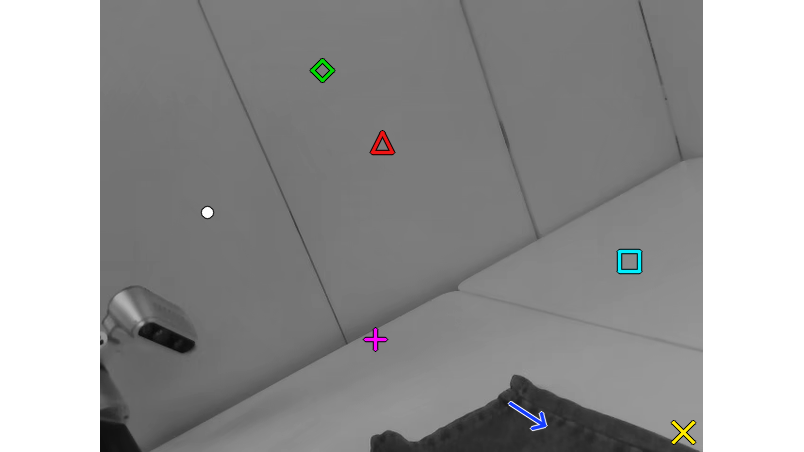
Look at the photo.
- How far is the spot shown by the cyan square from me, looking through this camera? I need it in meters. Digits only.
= 0.766
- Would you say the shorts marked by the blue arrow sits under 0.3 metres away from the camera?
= No.
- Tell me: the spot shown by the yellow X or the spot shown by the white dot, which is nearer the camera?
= spot shown by the yellow X
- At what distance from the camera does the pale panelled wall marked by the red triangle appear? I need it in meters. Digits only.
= 0.875
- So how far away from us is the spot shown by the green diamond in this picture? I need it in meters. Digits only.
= 0.828
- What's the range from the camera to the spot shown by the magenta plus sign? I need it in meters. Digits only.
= 0.842
